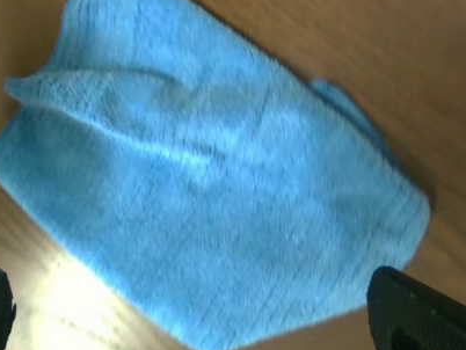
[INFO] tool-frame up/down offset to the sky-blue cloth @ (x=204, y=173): Down by 5 cm.
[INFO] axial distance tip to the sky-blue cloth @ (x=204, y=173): 18 cm.
